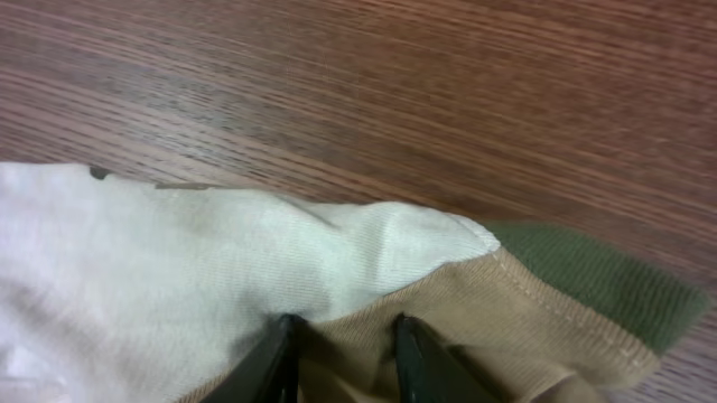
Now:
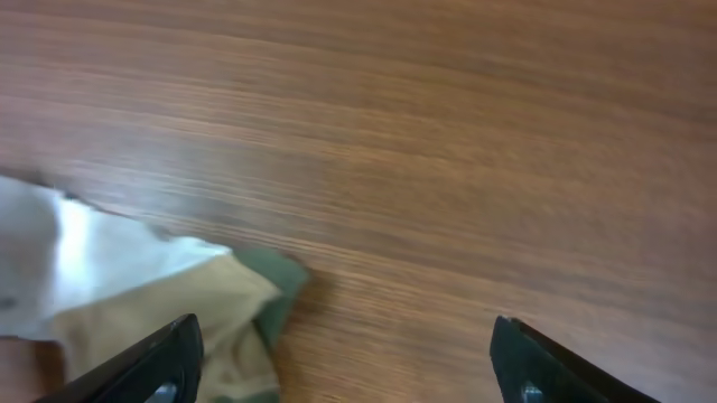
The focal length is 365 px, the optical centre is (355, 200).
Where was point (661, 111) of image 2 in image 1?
out of view
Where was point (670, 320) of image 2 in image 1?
out of view
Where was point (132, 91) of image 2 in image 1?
out of view
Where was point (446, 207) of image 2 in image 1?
[550, 116]
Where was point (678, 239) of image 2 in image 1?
out of view
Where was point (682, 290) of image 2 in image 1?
out of view
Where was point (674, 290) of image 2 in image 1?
out of view
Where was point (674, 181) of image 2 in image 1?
out of view
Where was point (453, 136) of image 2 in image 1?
out of view
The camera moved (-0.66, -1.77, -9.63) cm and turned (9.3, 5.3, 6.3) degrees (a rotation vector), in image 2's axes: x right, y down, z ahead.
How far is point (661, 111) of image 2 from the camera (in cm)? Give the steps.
In image 1: out of view, so can't triangulate
Depth by eye ≈ 22.8 cm
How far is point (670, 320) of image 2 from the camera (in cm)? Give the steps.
In image 1: out of view, so can't triangulate
Depth by eye ≈ 19.3 cm
